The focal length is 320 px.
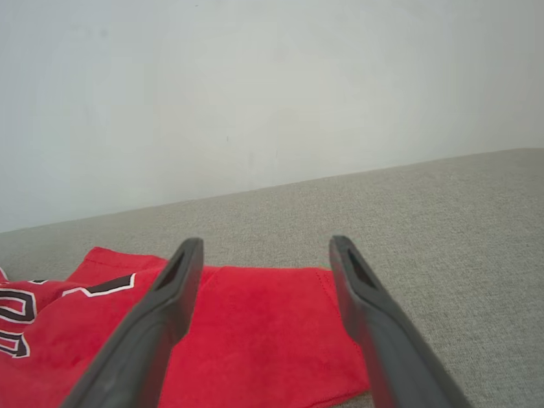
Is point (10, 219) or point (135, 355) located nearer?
point (135, 355)

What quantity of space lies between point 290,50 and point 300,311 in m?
0.417

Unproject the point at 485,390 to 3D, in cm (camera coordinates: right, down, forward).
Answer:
(10.9, 9.5, 15.4)

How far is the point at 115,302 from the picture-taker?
211mm

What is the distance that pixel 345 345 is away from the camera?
0.571 feet

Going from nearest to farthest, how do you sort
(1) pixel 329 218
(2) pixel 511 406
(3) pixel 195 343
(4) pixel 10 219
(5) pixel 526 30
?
(2) pixel 511 406, (3) pixel 195 343, (1) pixel 329 218, (5) pixel 526 30, (4) pixel 10 219

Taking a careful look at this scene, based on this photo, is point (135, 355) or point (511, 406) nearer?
point (135, 355)

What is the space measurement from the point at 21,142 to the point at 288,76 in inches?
19.60

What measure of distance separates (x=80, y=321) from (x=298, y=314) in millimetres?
142

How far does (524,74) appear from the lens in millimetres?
472

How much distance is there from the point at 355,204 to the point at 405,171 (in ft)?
0.342

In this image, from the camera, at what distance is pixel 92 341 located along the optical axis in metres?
0.199

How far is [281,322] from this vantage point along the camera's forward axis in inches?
7.52

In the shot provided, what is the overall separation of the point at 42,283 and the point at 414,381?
266mm

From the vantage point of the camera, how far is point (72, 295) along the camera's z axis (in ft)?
0.711

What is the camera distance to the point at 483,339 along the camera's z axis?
0.176 meters

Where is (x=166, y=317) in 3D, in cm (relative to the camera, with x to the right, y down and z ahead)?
(-2.6, 2.8, 7.7)

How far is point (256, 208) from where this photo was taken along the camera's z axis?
0.364 metres

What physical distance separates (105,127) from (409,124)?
0.515 meters

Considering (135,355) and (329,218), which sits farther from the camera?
(329,218)

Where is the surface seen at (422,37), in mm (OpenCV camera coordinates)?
(221, -244, 464)

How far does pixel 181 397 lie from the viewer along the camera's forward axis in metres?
0.174

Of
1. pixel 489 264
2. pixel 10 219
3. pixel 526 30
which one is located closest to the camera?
pixel 489 264
